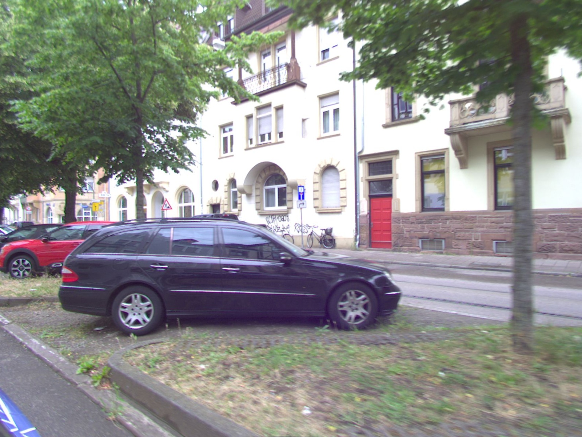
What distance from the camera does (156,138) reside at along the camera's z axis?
763cm

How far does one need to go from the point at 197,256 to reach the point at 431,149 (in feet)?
40.2

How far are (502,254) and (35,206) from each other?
54.5 m

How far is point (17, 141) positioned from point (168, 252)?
365 inches

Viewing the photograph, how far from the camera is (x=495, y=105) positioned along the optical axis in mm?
3621

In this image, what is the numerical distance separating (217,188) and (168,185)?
6.10m

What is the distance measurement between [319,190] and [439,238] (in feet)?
20.3

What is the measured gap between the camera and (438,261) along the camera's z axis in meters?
12.3

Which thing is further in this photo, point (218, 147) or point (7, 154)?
point (218, 147)

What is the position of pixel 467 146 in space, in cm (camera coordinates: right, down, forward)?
(655, -260, 1354)

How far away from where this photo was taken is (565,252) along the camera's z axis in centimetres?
1164

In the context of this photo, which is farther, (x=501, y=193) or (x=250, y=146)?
(x=250, y=146)

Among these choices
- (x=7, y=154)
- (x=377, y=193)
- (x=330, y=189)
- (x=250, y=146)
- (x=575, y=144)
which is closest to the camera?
(x=7, y=154)

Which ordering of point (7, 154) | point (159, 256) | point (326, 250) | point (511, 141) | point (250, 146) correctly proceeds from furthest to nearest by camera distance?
point (250, 146)
point (511, 141)
point (7, 154)
point (326, 250)
point (159, 256)

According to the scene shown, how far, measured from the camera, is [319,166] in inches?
711

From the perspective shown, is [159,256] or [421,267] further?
[421,267]

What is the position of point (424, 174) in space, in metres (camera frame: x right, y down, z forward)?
(5.50, -1.76, 15.00)

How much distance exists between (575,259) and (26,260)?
15.7m

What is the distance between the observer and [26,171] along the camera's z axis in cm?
1287

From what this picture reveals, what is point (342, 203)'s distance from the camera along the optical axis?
56.4 ft

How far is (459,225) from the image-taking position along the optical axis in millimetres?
13730

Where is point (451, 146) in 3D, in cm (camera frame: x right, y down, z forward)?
(616, -267, 1401)

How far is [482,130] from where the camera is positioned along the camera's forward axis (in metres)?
12.8
